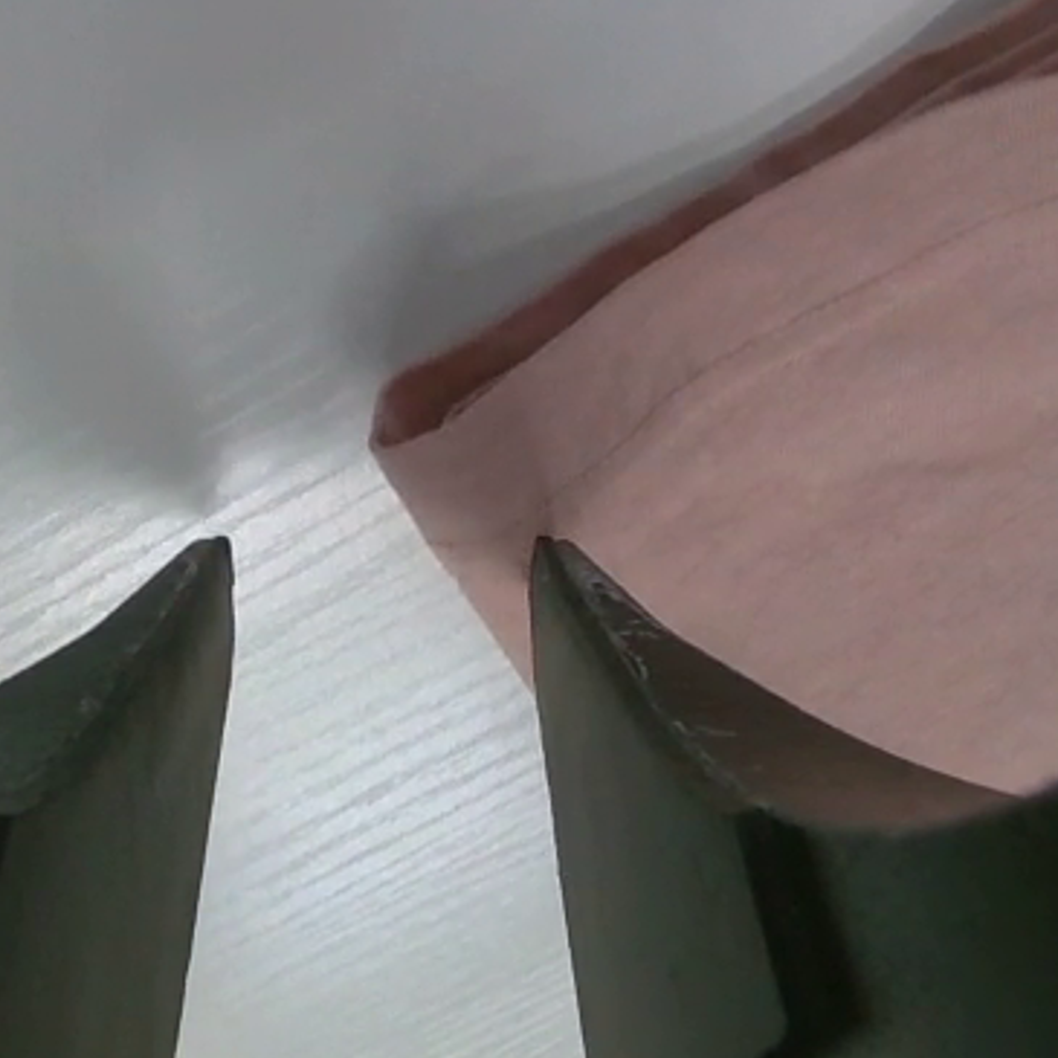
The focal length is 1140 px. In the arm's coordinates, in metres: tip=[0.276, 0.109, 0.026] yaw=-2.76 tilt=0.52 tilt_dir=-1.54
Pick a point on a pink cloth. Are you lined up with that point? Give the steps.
Pink cloth: at (926, 418)
Where the gripper would land: (353, 514)
Offset right in the image ≈ 0.088 m
Offset up in the image ≈ 0.009 m
Image right, in the arm's axes = (cos(yaw), sin(yaw)) = (cos(-2.76), sin(-2.76)) = (-0.928, -0.372)
Image up, in the arm's axes = (-sin(yaw), cos(yaw)) = (0.372, -0.928)
Move = offset right × image right + offset up × image up = 0.088 × (-0.928, -0.372) + 0.009 × (0.372, -0.928) = (-0.078, -0.041) m
New position = tip + move = (0.276, 0.109) + (-0.078, -0.041) = (0.198, 0.068) m
Distance to move = √((-0.078)² + (-0.041)²) = 0.088 m
Lined up (within 0.02 m)? 0.088 ≥ 0.02, so no
